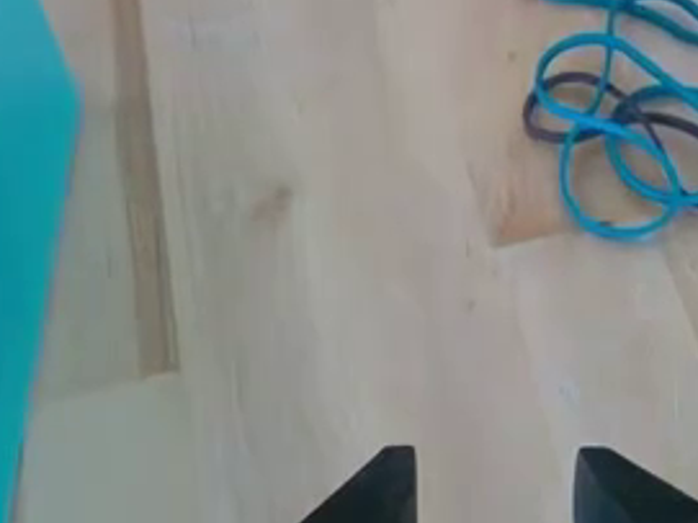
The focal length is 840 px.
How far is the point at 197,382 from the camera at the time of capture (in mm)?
219

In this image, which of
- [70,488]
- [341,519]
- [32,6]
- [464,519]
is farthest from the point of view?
[32,6]

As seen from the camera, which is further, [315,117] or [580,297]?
[315,117]

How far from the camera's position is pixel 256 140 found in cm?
25.3

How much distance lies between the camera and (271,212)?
9.45 inches

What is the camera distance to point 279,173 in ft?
0.807

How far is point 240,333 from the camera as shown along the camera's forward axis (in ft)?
0.734

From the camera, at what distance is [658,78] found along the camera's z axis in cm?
23.5

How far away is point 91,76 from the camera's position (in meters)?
0.275

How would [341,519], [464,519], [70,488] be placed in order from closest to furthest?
[341,519] < [464,519] < [70,488]

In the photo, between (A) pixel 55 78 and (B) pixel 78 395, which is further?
(A) pixel 55 78

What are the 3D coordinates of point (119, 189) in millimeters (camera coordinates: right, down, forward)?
(-66, -20, 252)

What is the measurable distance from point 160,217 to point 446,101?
0.293ft

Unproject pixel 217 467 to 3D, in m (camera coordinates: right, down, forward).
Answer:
(-0.032, 0.051, 0.207)

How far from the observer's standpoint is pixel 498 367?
0.207m

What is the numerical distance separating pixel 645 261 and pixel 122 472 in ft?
0.474

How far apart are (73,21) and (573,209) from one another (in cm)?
17.5

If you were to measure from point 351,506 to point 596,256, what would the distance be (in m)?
0.151

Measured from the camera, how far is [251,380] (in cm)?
21.6

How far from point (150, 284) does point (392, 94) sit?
0.294ft

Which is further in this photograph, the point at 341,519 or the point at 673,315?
the point at 673,315

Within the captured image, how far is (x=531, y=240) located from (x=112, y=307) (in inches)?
4.54

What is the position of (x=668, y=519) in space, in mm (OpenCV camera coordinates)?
(32, 25, 78)
